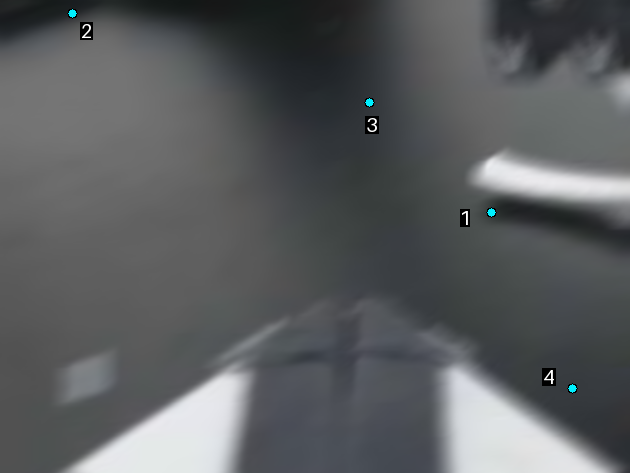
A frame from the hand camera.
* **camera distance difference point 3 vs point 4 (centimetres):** 17.1
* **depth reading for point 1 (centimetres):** 52.3
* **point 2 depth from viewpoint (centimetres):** 77.0
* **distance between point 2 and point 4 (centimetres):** 43.1
